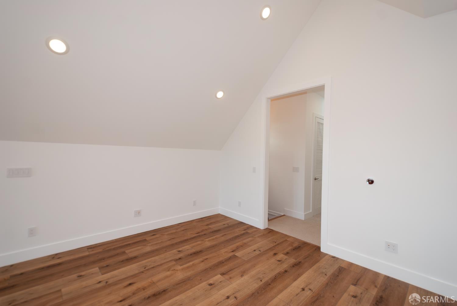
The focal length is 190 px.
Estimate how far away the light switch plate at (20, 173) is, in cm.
235.4
